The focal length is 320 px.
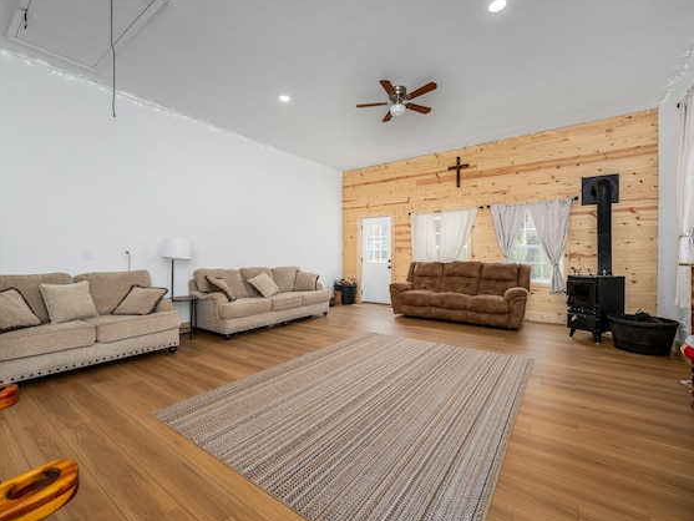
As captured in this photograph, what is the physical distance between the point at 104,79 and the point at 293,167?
11.0 ft

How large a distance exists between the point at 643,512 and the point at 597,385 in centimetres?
161

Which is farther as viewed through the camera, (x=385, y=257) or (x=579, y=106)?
(x=385, y=257)

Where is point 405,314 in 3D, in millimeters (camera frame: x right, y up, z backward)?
(1037, -979, -5767)

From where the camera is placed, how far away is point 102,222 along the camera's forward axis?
12.5 feet

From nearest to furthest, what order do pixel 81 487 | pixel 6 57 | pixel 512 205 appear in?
pixel 81 487, pixel 6 57, pixel 512 205

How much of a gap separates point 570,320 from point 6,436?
5685 mm

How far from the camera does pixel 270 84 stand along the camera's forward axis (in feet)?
12.4

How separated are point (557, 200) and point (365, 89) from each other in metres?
3.59

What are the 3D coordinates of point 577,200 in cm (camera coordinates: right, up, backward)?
(360, 94, -514)

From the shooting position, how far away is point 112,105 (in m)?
3.82

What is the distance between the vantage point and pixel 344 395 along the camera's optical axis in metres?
2.54

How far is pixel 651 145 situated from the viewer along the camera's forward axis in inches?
183

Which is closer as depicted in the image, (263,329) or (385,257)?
(263,329)

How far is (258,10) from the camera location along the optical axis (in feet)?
8.66

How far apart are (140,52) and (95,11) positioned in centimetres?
53

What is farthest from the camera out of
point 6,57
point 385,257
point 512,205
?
point 385,257

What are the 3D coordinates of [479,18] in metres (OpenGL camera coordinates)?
(1.12, 2.06, -2.76)

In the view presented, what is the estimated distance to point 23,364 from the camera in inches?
101

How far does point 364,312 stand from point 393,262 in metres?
1.39

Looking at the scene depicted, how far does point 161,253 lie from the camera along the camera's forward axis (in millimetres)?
4340

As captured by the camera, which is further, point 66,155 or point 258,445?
point 66,155

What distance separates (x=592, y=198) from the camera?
493cm
